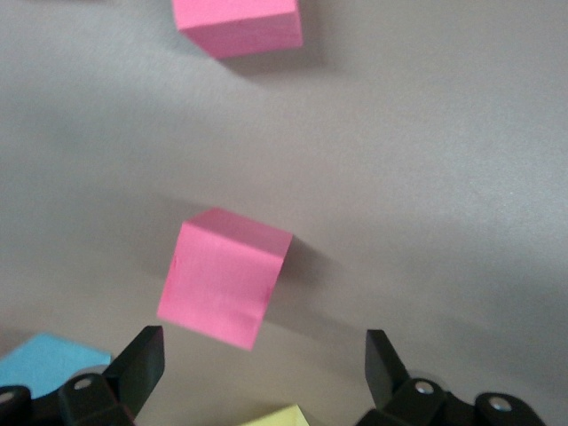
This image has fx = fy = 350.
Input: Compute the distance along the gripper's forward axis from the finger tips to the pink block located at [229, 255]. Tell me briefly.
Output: Estimated 2.5 centimeters.
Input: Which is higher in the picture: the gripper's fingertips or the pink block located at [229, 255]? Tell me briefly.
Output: In the picture, the pink block located at [229, 255] appears higher than the gripper's fingertips.
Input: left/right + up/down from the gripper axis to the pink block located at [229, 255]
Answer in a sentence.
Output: Move 2.1 centimeters to the left and 4.0 centimeters up.
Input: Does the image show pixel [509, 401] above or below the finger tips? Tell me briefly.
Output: Pixel [509, 401] appears below the finger tips in the image.
